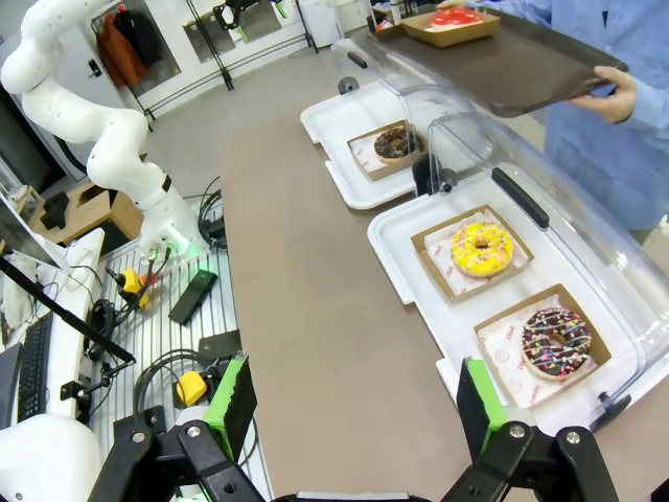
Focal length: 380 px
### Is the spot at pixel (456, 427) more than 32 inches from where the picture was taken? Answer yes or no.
No

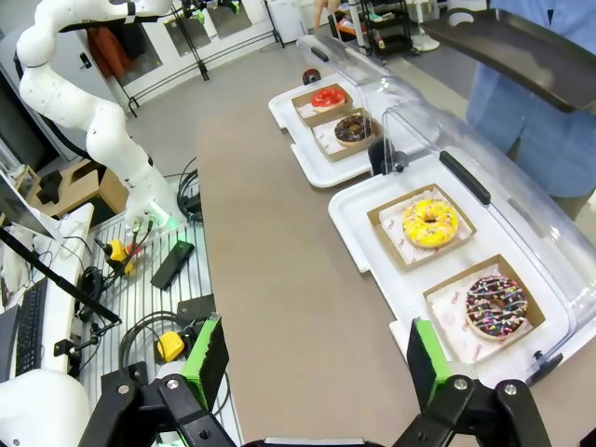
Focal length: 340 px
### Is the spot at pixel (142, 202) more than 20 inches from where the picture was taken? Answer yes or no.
Yes

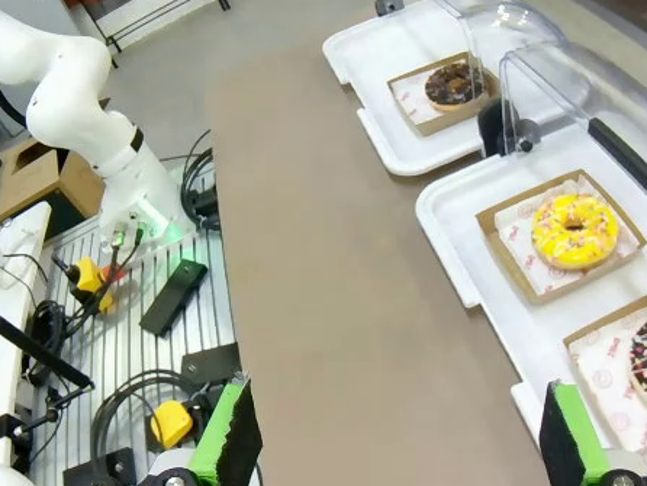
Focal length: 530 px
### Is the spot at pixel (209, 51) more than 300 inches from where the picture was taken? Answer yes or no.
No

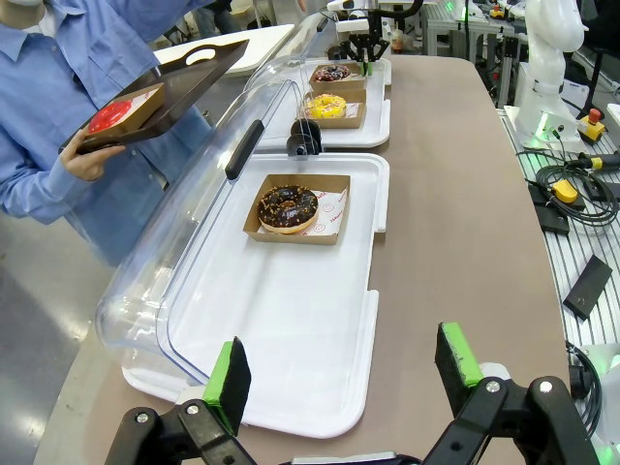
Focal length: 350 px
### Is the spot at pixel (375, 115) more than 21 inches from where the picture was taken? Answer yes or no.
Yes

